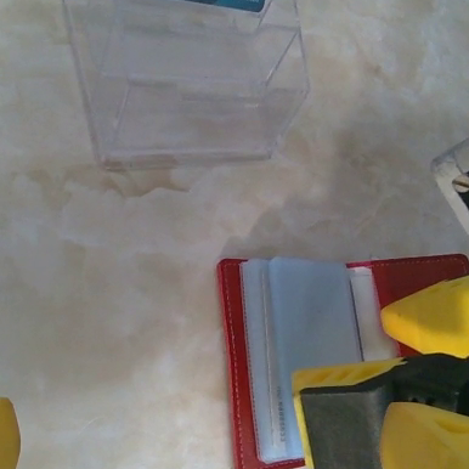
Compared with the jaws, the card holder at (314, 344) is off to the right.
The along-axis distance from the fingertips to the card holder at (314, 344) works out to 13cm.
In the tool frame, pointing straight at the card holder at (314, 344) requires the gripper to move down.
